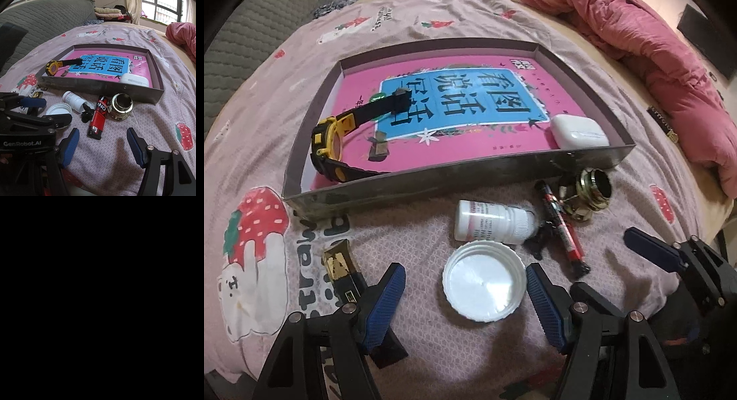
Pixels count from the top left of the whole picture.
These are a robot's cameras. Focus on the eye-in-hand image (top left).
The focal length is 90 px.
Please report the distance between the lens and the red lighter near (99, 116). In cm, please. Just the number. 14.7
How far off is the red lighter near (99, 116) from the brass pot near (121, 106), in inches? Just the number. 1.5
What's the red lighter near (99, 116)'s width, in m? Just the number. 0.022
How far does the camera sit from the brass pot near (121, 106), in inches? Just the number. 5.3
